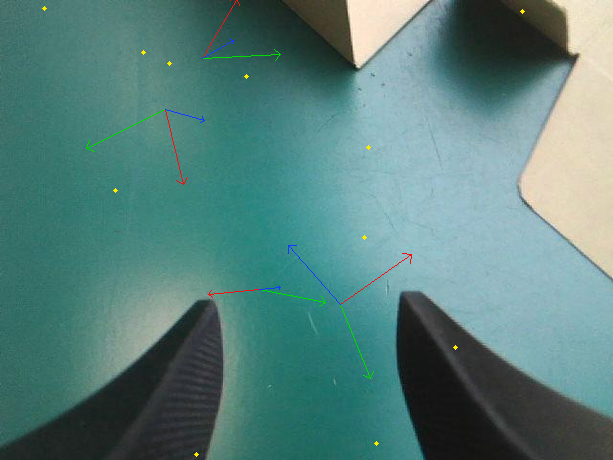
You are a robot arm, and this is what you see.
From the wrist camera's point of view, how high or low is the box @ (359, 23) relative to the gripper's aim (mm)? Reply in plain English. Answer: About 74 millimetres up.
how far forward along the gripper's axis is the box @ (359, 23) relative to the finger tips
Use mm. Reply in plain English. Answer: 218 millimetres from the fingertips.
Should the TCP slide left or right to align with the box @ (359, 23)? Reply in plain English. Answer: For the box @ (359, 23), it's right.
